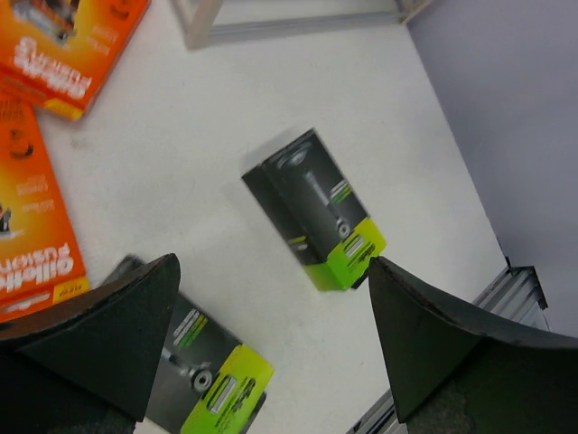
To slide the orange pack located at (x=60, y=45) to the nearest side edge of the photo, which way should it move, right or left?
left
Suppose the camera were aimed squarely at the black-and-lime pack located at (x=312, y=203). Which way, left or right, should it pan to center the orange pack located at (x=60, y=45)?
left
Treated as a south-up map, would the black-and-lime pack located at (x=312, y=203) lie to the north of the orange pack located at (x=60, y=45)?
yes
